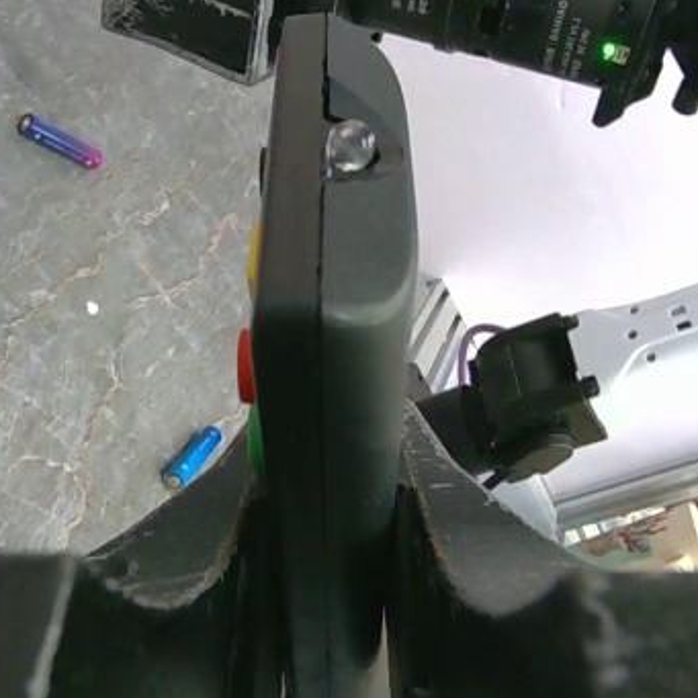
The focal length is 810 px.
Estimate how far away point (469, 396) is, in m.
0.540
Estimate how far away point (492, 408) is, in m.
0.511
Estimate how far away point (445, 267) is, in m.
0.843
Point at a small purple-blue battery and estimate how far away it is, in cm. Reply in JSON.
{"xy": [33, 127], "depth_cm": 35.7}
